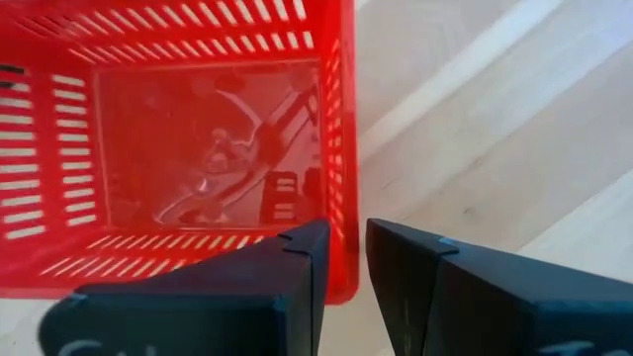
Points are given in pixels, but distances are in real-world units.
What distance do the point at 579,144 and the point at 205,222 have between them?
0.19m

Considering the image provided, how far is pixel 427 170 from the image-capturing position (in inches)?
6.12

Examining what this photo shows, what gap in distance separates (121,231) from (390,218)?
14.5cm

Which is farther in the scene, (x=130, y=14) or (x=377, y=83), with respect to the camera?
(x=377, y=83)

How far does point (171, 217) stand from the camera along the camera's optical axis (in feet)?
0.57

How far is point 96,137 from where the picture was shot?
17.0 cm

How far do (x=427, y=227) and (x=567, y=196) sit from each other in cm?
6.6

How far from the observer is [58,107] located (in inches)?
6.06

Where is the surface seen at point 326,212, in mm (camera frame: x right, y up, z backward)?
(4, -16, -165)

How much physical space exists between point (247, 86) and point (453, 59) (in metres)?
0.10

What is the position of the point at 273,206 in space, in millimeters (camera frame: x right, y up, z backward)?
(-24, -13, -167)

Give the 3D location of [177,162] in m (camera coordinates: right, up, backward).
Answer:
(-0.075, 0.010, -0.170)

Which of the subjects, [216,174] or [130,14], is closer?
[130,14]

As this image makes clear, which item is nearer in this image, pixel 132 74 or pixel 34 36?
pixel 34 36

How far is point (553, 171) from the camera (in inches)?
5.88

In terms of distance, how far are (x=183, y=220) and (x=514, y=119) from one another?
0.17m

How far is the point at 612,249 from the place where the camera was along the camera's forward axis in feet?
0.49

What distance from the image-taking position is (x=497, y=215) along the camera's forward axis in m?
0.15

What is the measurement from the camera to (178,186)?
0.561ft

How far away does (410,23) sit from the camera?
0.15 m

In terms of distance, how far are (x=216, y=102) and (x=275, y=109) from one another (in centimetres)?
3.2
